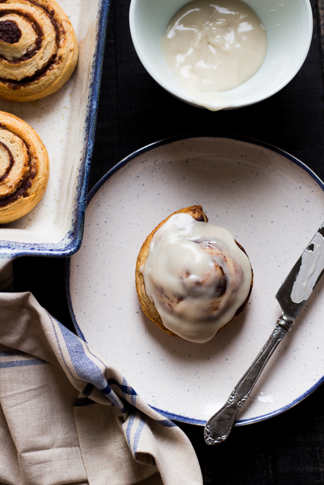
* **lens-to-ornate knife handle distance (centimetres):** 37.9
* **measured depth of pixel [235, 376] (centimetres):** 39.1
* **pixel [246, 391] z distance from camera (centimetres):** 37.8
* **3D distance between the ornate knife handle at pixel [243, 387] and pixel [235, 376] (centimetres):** 1.4
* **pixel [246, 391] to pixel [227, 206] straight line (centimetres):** 12.7
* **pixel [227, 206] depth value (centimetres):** 40.0
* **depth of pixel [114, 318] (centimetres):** 39.5
